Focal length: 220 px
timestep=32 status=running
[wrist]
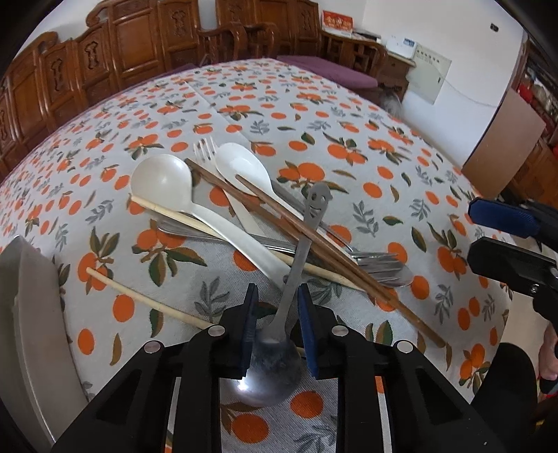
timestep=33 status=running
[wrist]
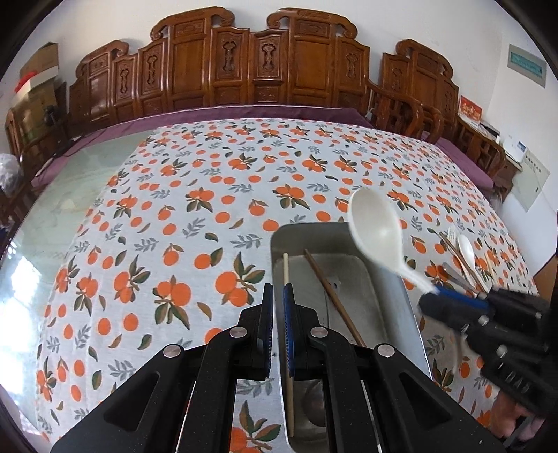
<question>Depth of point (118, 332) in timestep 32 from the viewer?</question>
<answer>around 10.7 cm</answer>
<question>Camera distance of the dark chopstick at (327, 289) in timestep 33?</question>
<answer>around 22.2 cm</answer>
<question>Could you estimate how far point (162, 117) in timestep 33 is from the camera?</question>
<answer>around 91.9 cm</answer>
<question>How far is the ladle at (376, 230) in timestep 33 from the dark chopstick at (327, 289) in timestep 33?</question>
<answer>around 9.7 cm</answer>
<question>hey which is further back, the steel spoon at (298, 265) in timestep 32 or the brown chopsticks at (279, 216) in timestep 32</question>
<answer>the brown chopsticks</answer>
